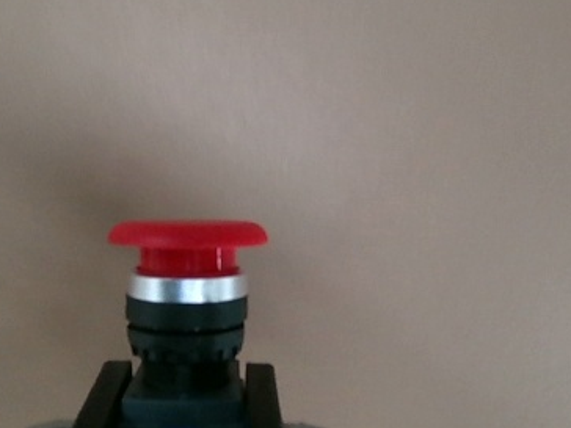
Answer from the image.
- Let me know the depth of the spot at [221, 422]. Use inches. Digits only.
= 5.2
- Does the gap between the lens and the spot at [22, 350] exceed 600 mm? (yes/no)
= no
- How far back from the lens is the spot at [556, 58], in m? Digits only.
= 0.362
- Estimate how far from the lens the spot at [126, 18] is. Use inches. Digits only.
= 12.6
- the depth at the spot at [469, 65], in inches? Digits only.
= 13.9
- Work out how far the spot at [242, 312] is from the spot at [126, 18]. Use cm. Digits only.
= 22.7
